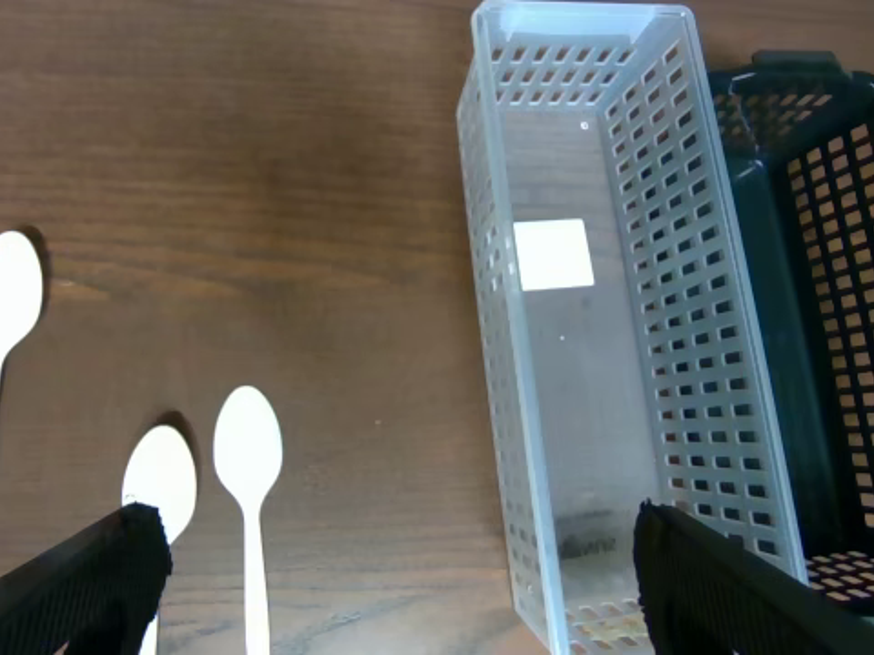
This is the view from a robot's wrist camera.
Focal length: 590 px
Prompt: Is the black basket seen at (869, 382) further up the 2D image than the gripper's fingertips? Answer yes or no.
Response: Yes

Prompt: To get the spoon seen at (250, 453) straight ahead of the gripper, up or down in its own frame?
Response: Down

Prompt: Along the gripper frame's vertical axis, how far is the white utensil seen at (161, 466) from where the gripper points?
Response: Down: 13.3 centimeters

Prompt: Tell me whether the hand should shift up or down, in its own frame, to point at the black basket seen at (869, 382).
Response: Down

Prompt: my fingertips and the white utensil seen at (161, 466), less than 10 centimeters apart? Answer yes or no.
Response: No

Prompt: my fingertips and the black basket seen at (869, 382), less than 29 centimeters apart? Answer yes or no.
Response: No

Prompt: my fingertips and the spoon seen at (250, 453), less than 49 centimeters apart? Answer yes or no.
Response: Yes

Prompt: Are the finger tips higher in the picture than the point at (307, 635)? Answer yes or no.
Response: Yes

